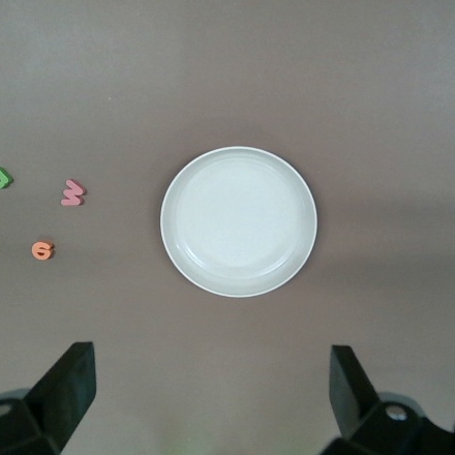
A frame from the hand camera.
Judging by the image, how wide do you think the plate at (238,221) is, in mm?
198 mm
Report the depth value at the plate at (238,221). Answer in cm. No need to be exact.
53 cm
